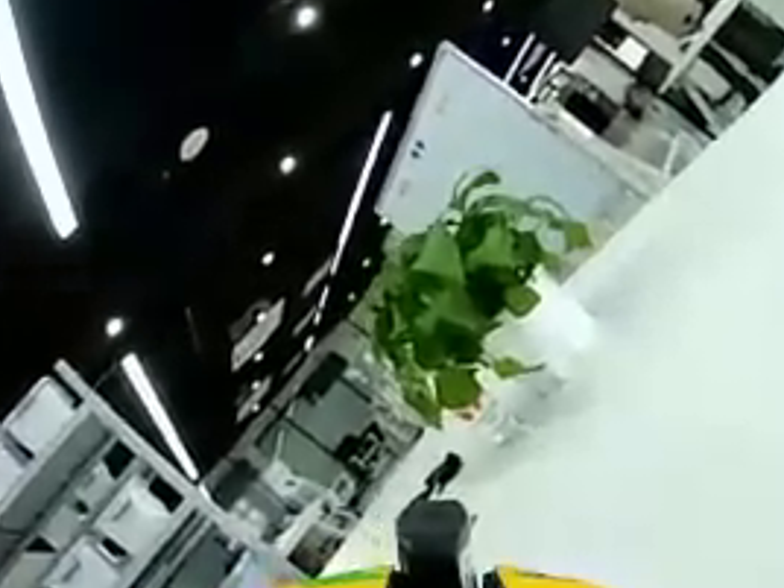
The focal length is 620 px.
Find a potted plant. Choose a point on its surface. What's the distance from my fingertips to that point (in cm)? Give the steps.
Where the fingertips would meet: pixel (484, 547), depth ≈ 12.8 cm
Potted plant: pixel (457, 279), depth ≈ 71.4 cm
Forward = object depth − fingertip depth = 71.4 − 12.8 = 58.6 cm
Right of the fingertips ≈ 1.8 cm
Down from the fingertips ≈ -7.5 cm
Distance = √(forward² + right² + down²) = √(58.6² + 1.8² + (-7.5)²) = 59.1 cm
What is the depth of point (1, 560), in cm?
211.7
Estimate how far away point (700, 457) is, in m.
0.375
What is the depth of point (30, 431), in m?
2.152
